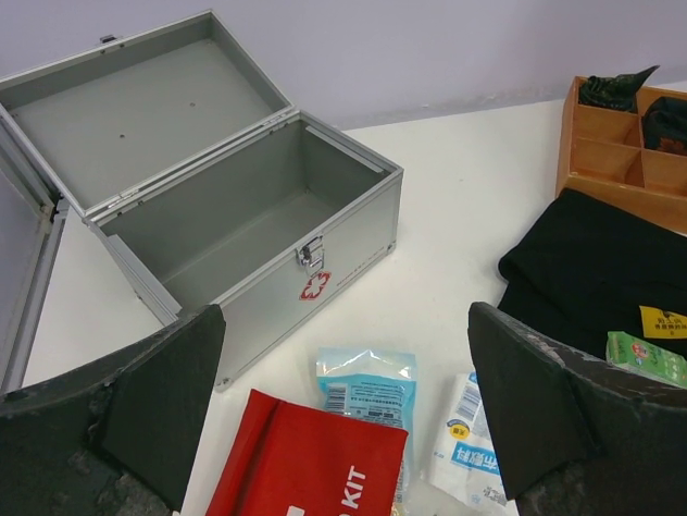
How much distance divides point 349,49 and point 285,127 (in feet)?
0.608

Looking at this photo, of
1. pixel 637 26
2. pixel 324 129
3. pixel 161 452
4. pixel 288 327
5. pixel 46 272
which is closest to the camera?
pixel 161 452

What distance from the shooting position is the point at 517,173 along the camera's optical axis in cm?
58.6

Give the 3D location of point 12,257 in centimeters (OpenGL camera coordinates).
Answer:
(-39.9, 0.1, -51.3)

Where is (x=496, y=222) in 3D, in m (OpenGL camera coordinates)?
(0.192, 0.044, -0.528)

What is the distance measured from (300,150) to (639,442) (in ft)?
1.613

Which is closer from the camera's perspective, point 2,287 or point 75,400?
point 75,400

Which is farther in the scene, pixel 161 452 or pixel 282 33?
pixel 282 33

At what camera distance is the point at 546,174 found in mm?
583

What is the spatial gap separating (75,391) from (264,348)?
1.129 feet

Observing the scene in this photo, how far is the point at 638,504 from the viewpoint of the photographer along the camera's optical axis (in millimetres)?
65

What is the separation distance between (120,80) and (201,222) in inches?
7.19

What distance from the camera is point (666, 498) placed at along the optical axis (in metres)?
0.060

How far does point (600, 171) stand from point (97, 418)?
659mm

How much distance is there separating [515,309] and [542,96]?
46.1cm

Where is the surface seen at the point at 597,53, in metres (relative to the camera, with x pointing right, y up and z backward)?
(0.414, 0.332, -0.676)

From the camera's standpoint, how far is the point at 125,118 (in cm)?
45.9

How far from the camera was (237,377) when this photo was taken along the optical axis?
403 millimetres

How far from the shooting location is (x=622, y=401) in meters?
0.066

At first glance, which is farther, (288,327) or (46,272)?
(46,272)

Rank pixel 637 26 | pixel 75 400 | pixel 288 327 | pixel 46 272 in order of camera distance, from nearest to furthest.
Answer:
pixel 75 400, pixel 288 327, pixel 46 272, pixel 637 26

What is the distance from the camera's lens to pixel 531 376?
0.317 feet

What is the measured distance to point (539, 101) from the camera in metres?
0.711
